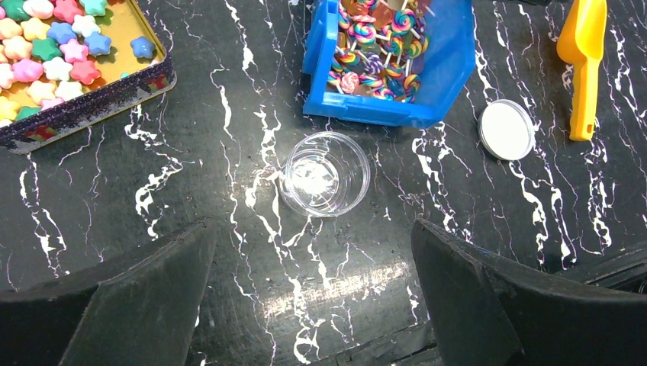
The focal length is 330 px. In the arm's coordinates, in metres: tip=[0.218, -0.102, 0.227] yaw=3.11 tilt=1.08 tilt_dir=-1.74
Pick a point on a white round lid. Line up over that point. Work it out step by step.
White round lid: pixel (506, 130)
Going straight down, the gripper lands at: (264, 238)
Error right in the picture ~ 0.324 m
Error up in the picture ~ 0.149 m
Picture right, in the arm's axes = (cos(yaw), sin(yaw)) = (cos(3.11), sin(3.11)) = (-1.000, 0.032)
Picture up, in the arm's axes = (-sin(yaw), cos(yaw)) = (-0.032, -1.000)
Move = error right * picture right + error up * picture up = 0.324 * (-1.000, 0.032) + 0.149 * (-0.032, -1.000) = (-0.329, -0.139) m
Goal = tip + move = (0.218, -0.102) + (-0.329, -0.139) = (-0.111, -0.241) m
Distance to move = sqrt((-0.329)**2 + (-0.139)**2) = 0.357 m
Already lined up (within 0.02 m)? 0.357 >= 0.02, so no
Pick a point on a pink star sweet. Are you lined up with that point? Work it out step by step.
Pink star sweet: pixel (75, 49)
Going straight down, the gripper lands at: (264, 238)
Error right in the picture ~ -0.191 m
Error up in the picture ~ 0.180 m
Picture right, in the arm's axes = (cos(yaw), sin(yaw)) = (cos(3.11), sin(3.11)) = (-1.000, 0.032)
Picture up, in the arm's axes = (-sin(yaw), cos(yaw)) = (-0.032, -1.000)
Move = error right * picture right + error up * picture up = -0.191 * (-1.000, 0.032) + 0.180 * (-0.032, -1.000) = (0.185, -0.186) m
Goal = tip + move = (0.218, -0.102) + (0.185, -0.186) = (0.403, -0.288) m
Distance to move = sqrt(0.185**2 + (-0.186)**2) = 0.262 m
Lined up (within 0.02 m)? 0.262 >= 0.02, so no
